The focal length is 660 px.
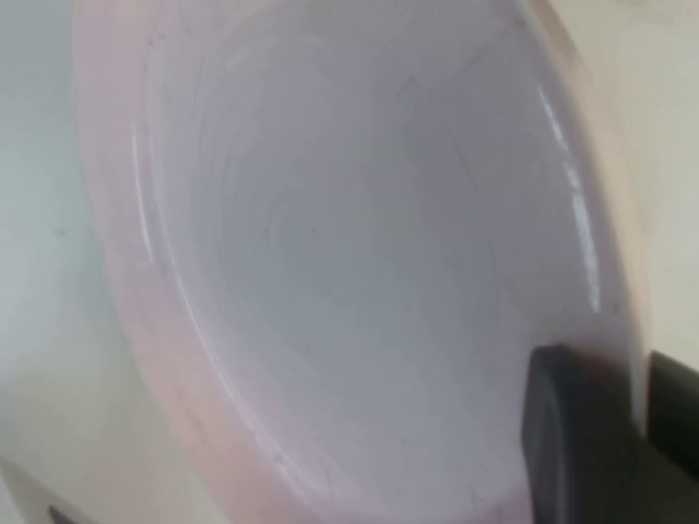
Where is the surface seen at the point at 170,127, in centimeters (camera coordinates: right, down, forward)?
(-5.0, -4.2, 19.7)

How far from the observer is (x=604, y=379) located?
109mm

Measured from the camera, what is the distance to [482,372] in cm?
13.6

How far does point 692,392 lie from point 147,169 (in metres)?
0.173

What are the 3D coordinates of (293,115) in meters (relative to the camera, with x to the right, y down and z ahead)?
(-0.011, -0.036, 0.154)

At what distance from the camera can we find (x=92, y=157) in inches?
8.43

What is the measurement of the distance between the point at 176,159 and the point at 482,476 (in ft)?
0.420

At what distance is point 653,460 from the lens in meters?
0.078

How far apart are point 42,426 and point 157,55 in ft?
1.014

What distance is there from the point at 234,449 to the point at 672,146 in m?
0.230

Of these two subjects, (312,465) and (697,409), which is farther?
(312,465)

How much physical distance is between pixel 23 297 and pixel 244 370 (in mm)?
268

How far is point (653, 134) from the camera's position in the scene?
30.1cm

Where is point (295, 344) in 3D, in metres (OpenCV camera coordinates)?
(-0.013, 0.022, 0.193)

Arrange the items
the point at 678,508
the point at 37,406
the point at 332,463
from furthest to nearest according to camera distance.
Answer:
the point at 37,406, the point at 332,463, the point at 678,508

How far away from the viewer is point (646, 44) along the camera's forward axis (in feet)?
1.007

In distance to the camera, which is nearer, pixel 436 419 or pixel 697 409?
pixel 697 409

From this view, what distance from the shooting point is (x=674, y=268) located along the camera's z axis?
0.292 meters

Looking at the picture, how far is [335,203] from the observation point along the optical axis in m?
0.156

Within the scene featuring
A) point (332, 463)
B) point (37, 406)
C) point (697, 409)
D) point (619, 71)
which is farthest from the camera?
point (37, 406)

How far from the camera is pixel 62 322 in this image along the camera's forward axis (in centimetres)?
41.5

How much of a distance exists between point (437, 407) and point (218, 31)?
10.3cm
